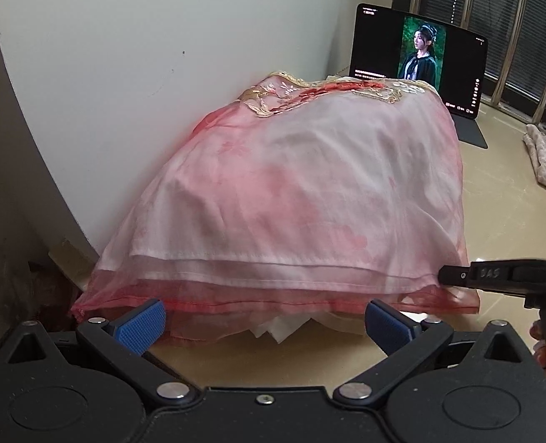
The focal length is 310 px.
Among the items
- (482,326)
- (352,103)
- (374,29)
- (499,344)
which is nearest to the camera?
(499,344)

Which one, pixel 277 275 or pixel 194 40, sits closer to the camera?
pixel 277 275

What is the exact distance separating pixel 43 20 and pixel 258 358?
30.2cm

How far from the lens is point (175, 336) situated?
20.0 centimetres

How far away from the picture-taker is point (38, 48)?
13.9 cm

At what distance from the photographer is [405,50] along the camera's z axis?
1.713 feet

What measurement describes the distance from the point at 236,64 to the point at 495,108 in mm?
679

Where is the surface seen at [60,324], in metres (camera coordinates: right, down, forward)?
(-0.637, 0.309, 0.737)

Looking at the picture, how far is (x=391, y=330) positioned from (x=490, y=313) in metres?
0.24

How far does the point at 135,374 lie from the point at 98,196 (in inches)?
8.82

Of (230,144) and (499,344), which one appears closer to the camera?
(499,344)

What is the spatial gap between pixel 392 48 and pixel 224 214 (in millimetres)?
539

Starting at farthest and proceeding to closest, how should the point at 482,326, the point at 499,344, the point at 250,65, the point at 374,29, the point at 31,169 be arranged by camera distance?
the point at 374,29
the point at 250,65
the point at 482,326
the point at 31,169
the point at 499,344

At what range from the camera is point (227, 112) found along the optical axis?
32.9 centimetres

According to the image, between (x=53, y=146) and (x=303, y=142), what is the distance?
21.0 cm

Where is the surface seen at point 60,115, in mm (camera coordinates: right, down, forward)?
(-156, -79, 181)

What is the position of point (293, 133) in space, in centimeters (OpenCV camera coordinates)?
(2.0, -8.2, 28.3)

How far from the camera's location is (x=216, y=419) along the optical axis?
0.05 meters

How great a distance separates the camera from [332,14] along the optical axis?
0.51 m

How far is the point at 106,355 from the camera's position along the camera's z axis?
0.07 metres

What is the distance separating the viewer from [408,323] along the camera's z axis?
0.10m

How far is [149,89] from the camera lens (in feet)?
0.81

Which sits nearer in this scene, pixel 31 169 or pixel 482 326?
pixel 31 169
